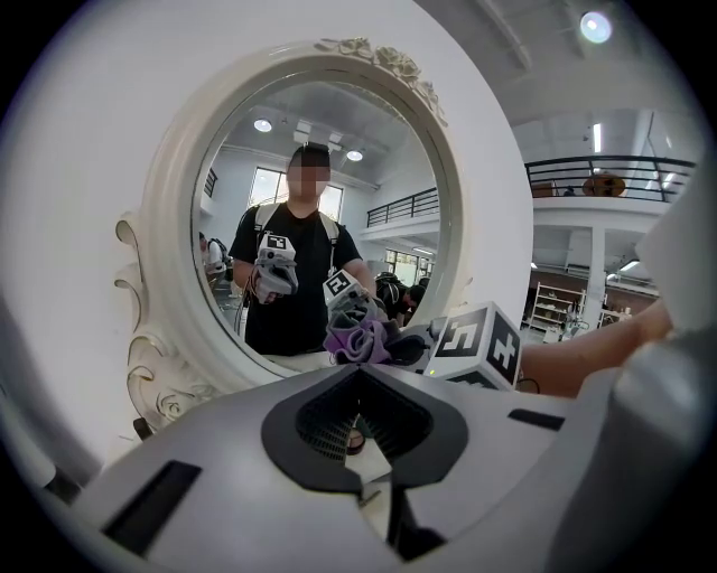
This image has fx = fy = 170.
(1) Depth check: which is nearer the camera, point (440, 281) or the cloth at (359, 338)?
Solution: cloth at (359, 338)
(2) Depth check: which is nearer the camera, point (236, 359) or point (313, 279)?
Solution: point (236, 359)
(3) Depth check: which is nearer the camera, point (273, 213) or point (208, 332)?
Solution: point (208, 332)
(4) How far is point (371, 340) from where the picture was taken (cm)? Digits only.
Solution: 22.5
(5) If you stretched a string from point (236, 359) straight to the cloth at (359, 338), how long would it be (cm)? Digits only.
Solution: 16.5
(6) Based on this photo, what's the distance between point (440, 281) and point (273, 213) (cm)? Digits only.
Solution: 62.6
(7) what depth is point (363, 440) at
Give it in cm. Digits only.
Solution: 23.4
